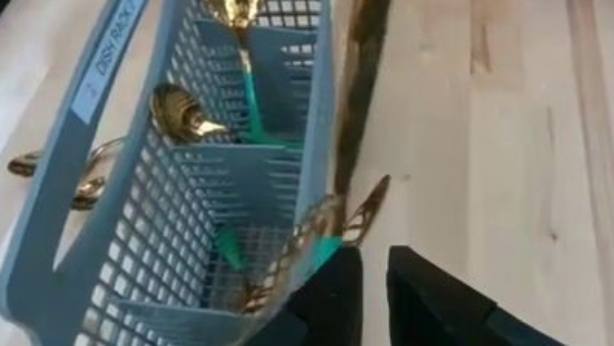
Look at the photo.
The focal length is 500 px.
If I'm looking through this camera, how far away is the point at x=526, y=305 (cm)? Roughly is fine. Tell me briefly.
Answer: Looks like 34 centimeters.
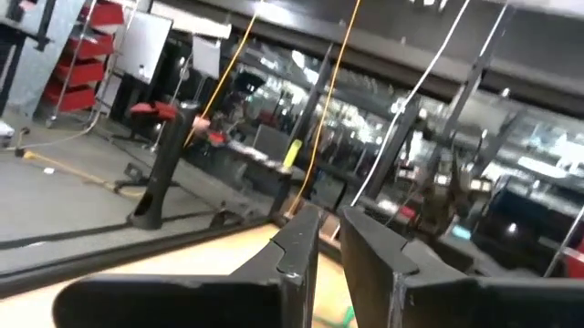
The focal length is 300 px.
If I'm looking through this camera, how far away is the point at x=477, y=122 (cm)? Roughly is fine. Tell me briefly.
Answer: Looks like 312 centimeters.
